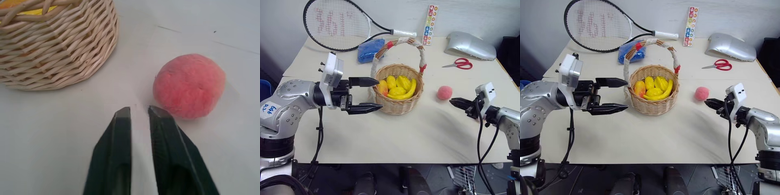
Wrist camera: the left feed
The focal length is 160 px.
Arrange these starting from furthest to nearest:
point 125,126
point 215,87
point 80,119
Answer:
point 80,119, point 215,87, point 125,126

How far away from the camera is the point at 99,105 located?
19.9cm

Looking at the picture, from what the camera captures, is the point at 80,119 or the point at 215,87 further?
the point at 80,119

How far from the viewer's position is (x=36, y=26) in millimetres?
141

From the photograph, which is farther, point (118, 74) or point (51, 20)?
point (118, 74)

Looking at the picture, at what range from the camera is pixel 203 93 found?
0.13 m

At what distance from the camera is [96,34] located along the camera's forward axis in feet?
0.61

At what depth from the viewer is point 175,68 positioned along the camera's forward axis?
14.3 centimetres

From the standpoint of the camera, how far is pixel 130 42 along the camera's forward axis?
0.25 meters

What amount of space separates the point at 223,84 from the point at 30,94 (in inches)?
9.35

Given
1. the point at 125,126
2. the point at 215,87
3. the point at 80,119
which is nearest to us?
the point at 125,126

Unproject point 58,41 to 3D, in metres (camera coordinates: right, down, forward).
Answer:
(-0.068, -0.055, 0.156)

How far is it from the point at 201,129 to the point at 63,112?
0.16 m

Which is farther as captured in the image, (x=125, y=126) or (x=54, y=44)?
(x=54, y=44)

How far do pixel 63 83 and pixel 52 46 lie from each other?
5.2cm

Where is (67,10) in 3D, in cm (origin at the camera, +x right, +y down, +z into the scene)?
(-5.6, -8.1, 14.8)

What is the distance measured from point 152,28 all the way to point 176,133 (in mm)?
228

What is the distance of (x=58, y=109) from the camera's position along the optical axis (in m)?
0.20

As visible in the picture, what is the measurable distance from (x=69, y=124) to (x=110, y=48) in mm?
111

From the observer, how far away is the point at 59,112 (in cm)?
20.2

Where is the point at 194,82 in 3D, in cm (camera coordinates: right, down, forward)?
(5.6, -1.3, 13.3)

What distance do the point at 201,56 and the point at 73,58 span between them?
0.13m

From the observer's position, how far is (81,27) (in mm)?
164
